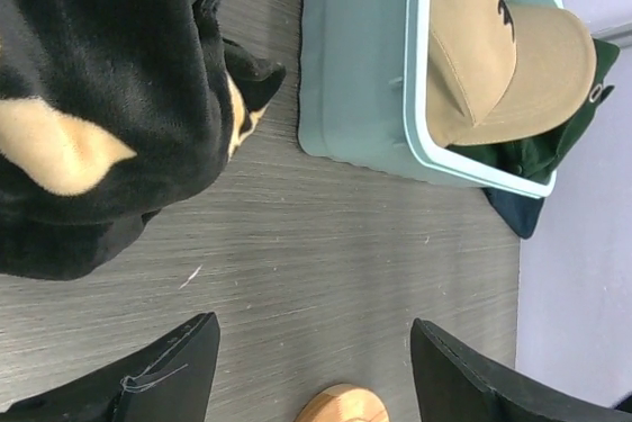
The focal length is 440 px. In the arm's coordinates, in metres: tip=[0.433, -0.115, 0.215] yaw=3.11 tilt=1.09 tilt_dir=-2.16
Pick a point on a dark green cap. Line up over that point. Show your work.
Dark green cap: at (544, 146)
Spot straight below the gripper: (100, 289)
Offset right in the picture ≈ 0.365 m
Offset up in the picture ≈ 0.135 m
Picture right, in the arm's axes = (cos(yaw), sin(yaw)) = (cos(3.11), sin(3.11)) = (-1.000, 0.032)
Picture up, in the arm's axes = (-sin(yaw), cos(yaw)) = (-0.032, -1.000)
Move = offset right × picture right + offset up × picture up = 0.365 × (-1.000, 0.032) + 0.135 × (-0.032, -1.000) = (-0.369, -0.123) m
Target = tip + move = (0.433, -0.115) + (-0.369, -0.123) = (0.064, -0.238) m
Distance to move = √((-0.369)² + (-0.123)²) = 0.389 m
Lined up before moving (within 0.02 m)? 0.389 ≥ 0.02, so no
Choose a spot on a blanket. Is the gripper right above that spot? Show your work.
Blanket: at (83, 124)
Spot straight below the gripper: (100, 289)
Offset right in the picture ≈ -0.041 m
Offset up in the picture ≈ 0.078 m
Picture right, in the arm's axes = (cos(yaw), sin(yaw)) = (cos(3.11), sin(3.11)) = (-1.000, 0.032)
Picture up, in the arm's axes = (-sin(yaw), cos(yaw)) = (-0.032, -1.000)
Move = offset right × picture right + offset up × picture up = -0.041 × (-1.000, 0.032) + 0.078 × (-0.032, -1.000) = (0.039, -0.079) m
Target = tip + move = (0.433, -0.115) + (0.039, -0.079) = (0.472, -0.194) m
Distance to move = √(0.039² + (-0.079)²) = 0.088 m
Lined up (within 0.02 m)? 0.088 ≥ 0.02, so no
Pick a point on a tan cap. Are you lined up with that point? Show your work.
Tan cap: at (499, 62)
Spot straight below the gripper: (100, 289)
Offset right in the picture ≈ 0.269 m
Offset up in the picture ≈ 0.189 m
Picture right, in the arm's axes = (cos(yaw), sin(yaw)) = (cos(3.11), sin(3.11)) = (-1.000, 0.032)
Picture up, in the arm's axes = (-sin(yaw), cos(yaw)) = (-0.032, -1.000)
Move = offset right × picture right + offset up × picture up = 0.269 × (-1.000, 0.032) + 0.189 × (-0.032, -1.000) = (-0.275, -0.180) m
Target = tip + move = (0.433, -0.115) + (-0.275, -0.180) = (0.158, -0.295) m
Distance to move = √((-0.275)² + (-0.180)²) = 0.329 m
Lined up (within 0.02 m)? 0.329 ≥ 0.02, so no
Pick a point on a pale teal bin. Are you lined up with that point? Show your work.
Pale teal bin: at (353, 90)
Spot straight below the gripper: (100, 289)
Offset right in the picture ≈ 0.159 m
Offset up in the picture ≈ 0.152 m
Picture right, in the arm's axes = (cos(yaw), sin(yaw)) = (cos(3.11), sin(3.11)) = (-1.000, 0.032)
Picture up, in the arm's axes = (-sin(yaw), cos(yaw)) = (-0.032, -1.000)
Move = offset right × picture right + offset up × picture up = 0.159 × (-1.000, 0.032) + 0.152 × (-0.032, -1.000) = (-0.164, -0.147) m
Target = tip + move = (0.433, -0.115) + (-0.164, -0.147) = (0.269, -0.262) m
Distance to move = √((-0.164)² + (-0.147)²) = 0.220 m
Lined up (within 0.02 m)? 0.220 ≥ 0.02, so no
